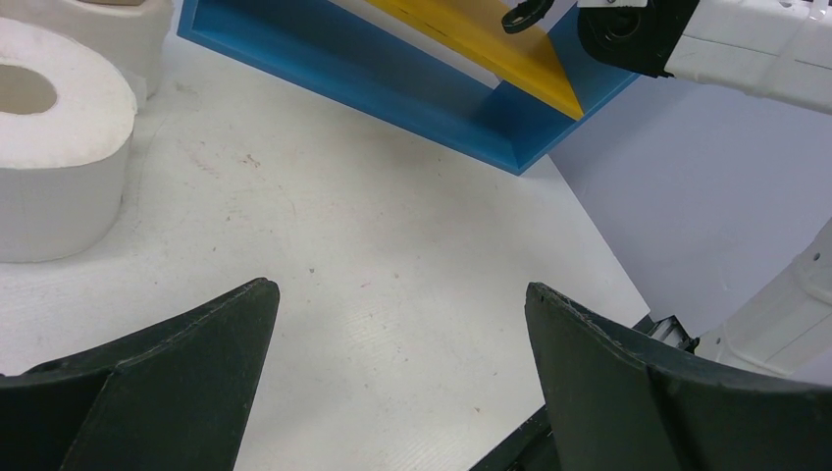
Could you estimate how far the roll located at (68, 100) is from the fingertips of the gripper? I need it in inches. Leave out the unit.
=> 9.2
